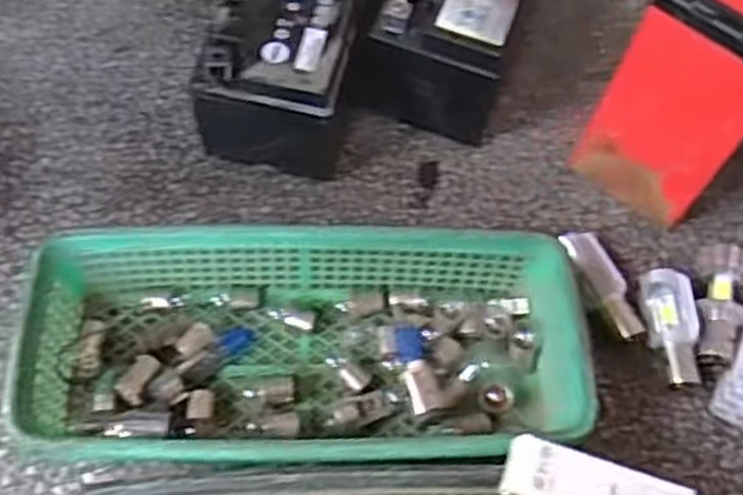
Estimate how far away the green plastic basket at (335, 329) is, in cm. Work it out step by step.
Edge pixels: (12, 344), (590, 344)
Actual size ≈ 31.3 cm
Size in the image = 590 - 12 = 578 px
Focal length ≈ 830 px
Depth = focal length * actual size / size in the image = 830 * 31.3 / 578 = 44.9 cm
